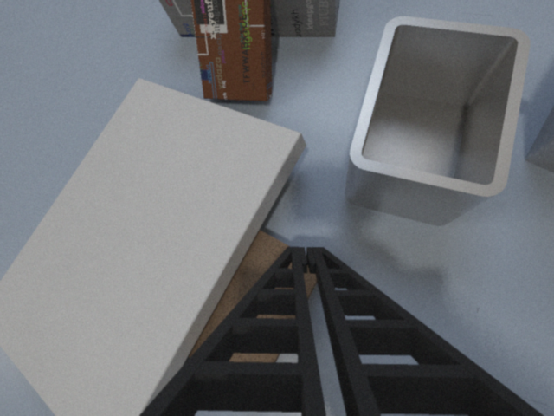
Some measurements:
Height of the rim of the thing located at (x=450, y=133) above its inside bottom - 49 millimeters
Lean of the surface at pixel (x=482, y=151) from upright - 0°
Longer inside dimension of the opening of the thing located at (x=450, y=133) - 65 millimeters
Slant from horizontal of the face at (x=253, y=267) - 0°
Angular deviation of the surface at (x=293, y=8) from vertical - 0°
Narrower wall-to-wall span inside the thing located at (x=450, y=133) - 48 millimeters
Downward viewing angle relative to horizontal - 72°
